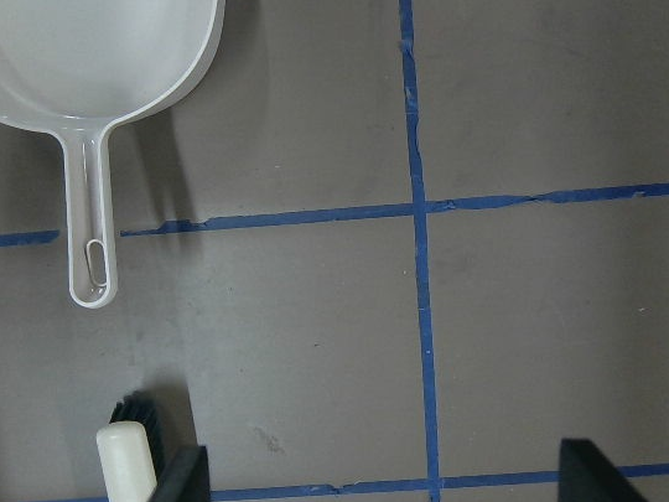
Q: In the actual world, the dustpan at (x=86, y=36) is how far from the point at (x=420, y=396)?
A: 40.5 cm
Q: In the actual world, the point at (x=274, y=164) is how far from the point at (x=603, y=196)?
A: 27.0 cm
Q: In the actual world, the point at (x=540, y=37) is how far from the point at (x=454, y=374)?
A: 28.2 cm
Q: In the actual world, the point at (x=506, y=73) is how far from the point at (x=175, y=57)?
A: 26.6 cm
